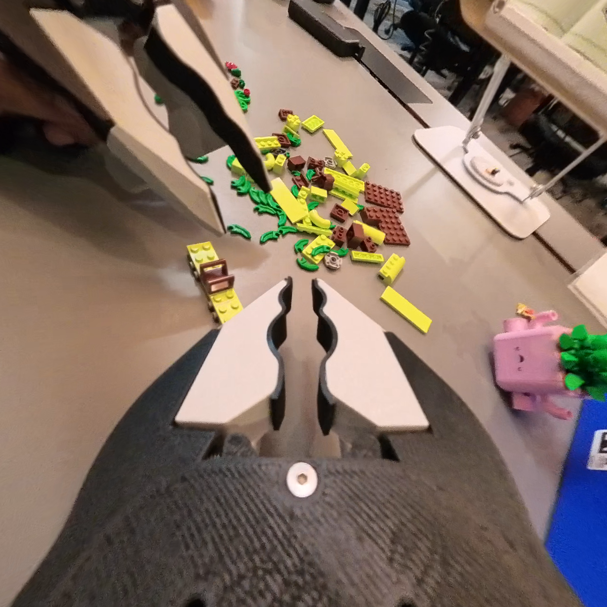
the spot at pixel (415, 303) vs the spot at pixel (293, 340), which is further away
The spot at pixel (415, 303).

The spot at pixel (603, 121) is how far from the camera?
About 24.4 cm.

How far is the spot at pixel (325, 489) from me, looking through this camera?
About 4.9 cm.

